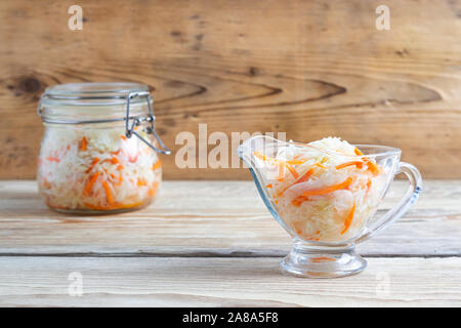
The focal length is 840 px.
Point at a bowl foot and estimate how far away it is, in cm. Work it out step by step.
Location: (323, 261)
Edges: (281, 261), (366, 262)
Size in the image = sqrt((366 - 281)**2 + (262 - 261)**2) = 85 px
Real size ~ 7.5 cm
Depth = focal length * real size / size in the image = 840 * 7.5 / 85 = 74.1 cm
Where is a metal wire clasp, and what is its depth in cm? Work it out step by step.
Location: (141, 120)
Edges: (129, 93), (161, 153)
Size in the image = sqrt((161 - 129)**2 + (153 - 93)**2) = 68 px
Real size ~ 7.4 cm
Depth = focal length * real size / size in the image = 840 * 7.4 / 68 = 91.4 cm
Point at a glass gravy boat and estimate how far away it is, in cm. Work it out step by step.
Location: (327, 199)
Edges: (239, 156), (399, 217)
Size in the image = sqrt((399 - 239)**2 + (217 - 156)**2) = 171 px
Real size ~ 14.9 cm
Depth = focal length * real size / size in the image = 840 * 14.9 / 171 = 73.2 cm
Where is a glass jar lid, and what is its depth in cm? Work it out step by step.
Location: (100, 107)
Edges: (40, 97), (153, 114)
Size in the image = sqrt((153 - 40)**2 + (114 - 97)**2) = 114 px
Real size ~ 12.7 cm
Depth = focal length * real size / size in the image = 840 * 12.7 / 114 = 93.6 cm
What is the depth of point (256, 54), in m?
1.12
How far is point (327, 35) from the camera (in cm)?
111.4
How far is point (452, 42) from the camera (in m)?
1.11
